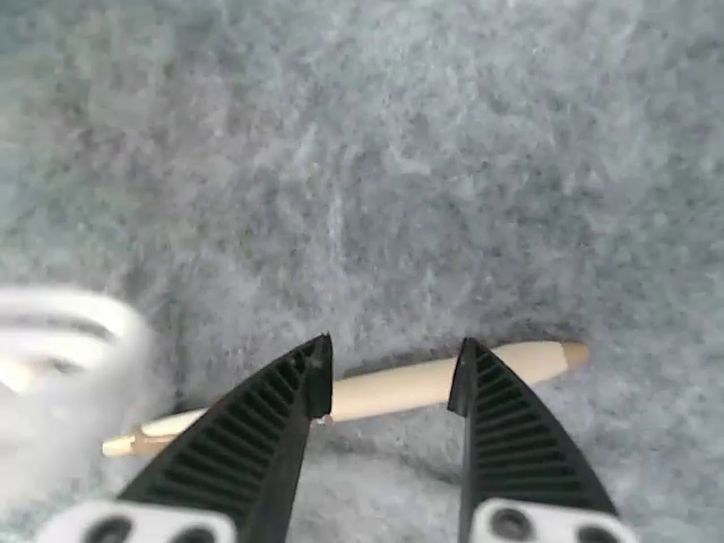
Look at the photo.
How much distance separates the camera from point x=79, y=415?
(a) 4.5 in
(b) 2.1 in
(c) 6.7 in
(d) 3.1 in
c
Say how far point x=649, y=473 is from point x=258, y=393.
(a) 1.0 in
(b) 2.0 in
(c) 4.1 in
c
From the camera, how far is point x=258, y=393?
(a) 6.5 in
(b) 4.3 in
b
